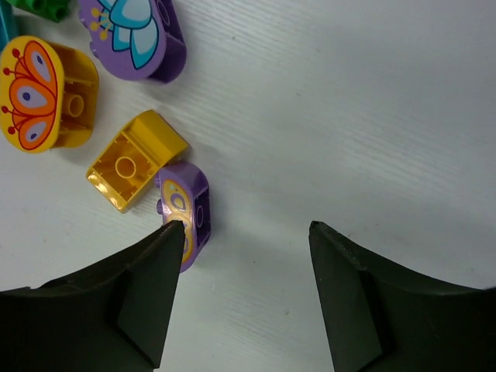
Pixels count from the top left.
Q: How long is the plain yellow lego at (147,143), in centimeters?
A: About 5.8 centimeters
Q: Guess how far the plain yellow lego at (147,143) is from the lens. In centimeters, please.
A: About 17.4 centimeters
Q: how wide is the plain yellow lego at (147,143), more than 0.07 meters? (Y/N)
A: N
